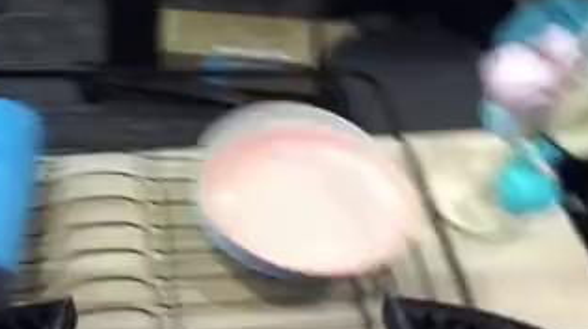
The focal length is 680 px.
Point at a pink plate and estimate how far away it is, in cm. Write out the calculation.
Location: (306, 197)
Edge pixels: (201, 198), (414, 198)
Span in the image = 414 − 201 = 213 px
Real span ≈ 17.9 cm
Distance from the camera = focal length × real span / span in the image = 680 × 17.9 / 213 = 57.1 cm
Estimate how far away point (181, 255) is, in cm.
60.5
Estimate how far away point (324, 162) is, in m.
0.621
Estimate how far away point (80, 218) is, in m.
0.617
